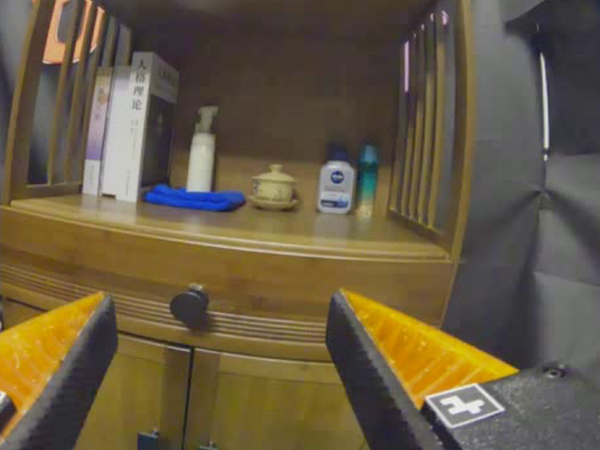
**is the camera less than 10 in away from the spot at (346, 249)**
No

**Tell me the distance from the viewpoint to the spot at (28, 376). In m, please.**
0.086 m

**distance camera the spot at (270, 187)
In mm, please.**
684 mm

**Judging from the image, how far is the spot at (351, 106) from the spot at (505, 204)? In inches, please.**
19.6 in

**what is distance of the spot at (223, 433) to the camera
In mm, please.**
459 mm

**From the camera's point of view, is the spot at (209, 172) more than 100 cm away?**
No

